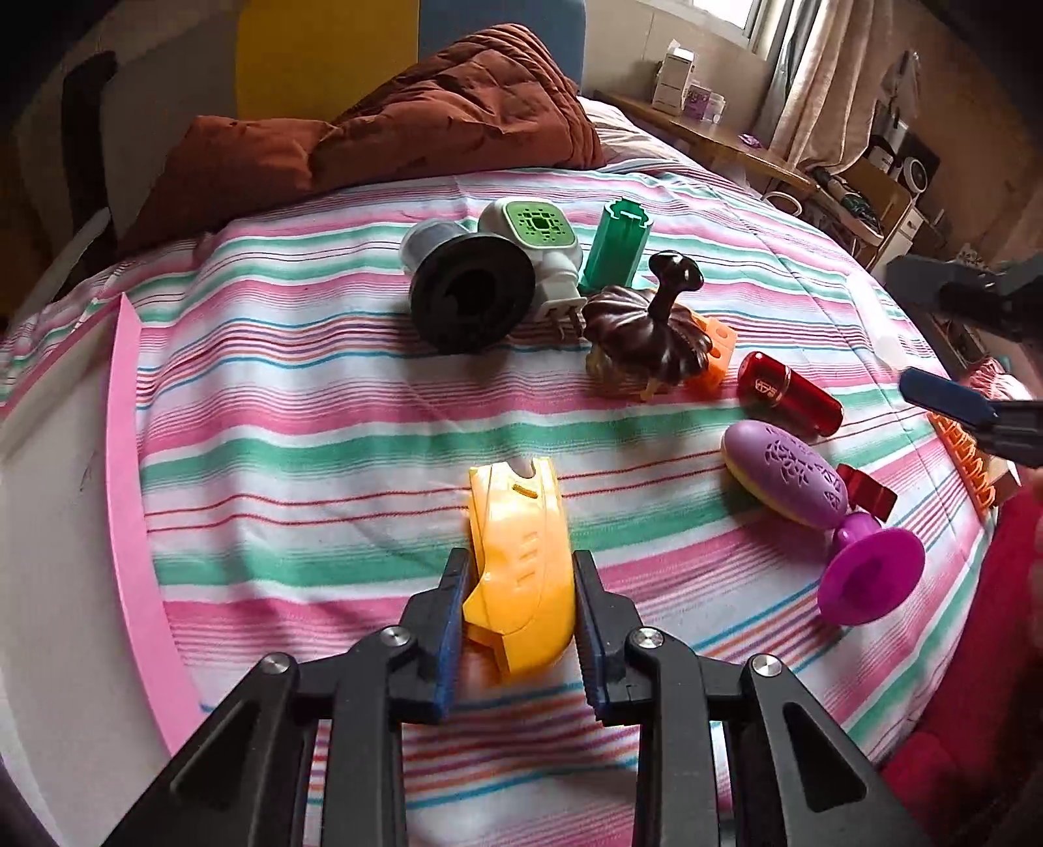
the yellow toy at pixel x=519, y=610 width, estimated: 26 mm
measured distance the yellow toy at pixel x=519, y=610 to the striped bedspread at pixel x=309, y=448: 106 mm
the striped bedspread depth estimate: 145 mm
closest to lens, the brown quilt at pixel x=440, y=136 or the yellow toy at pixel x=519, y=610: The yellow toy
